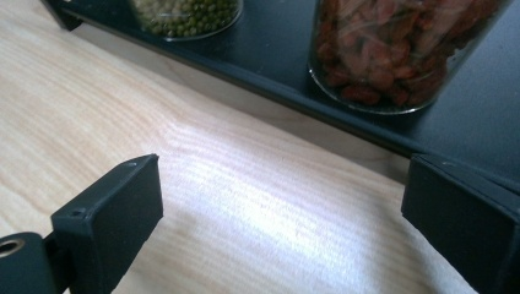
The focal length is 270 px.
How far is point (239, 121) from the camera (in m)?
0.13
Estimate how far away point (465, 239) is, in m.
0.07
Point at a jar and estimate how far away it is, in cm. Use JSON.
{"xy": [178, 20], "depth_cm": 13.8}
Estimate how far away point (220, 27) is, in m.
0.15
